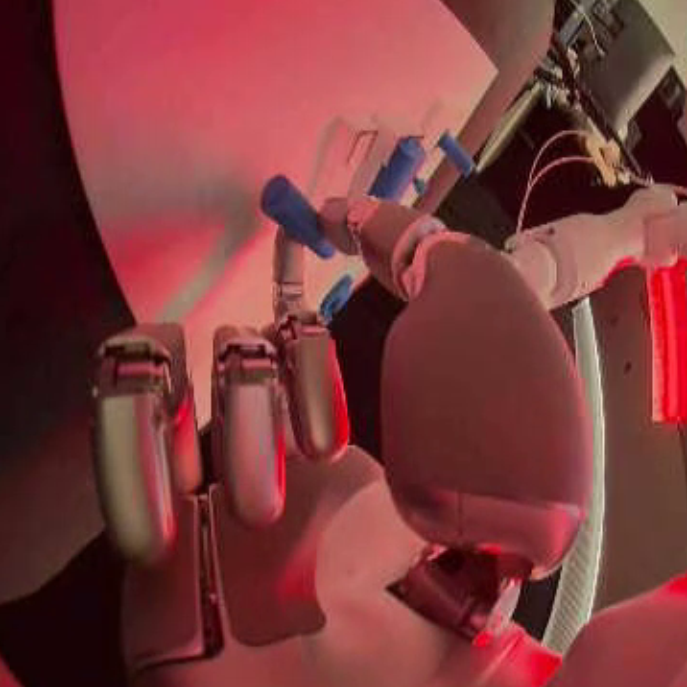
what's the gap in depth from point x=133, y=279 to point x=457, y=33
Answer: About 28 mm.
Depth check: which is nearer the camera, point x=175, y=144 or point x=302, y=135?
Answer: Point x=175, y=144.
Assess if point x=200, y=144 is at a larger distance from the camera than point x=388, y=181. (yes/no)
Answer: No.
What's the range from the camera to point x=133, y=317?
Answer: About 96 mm.
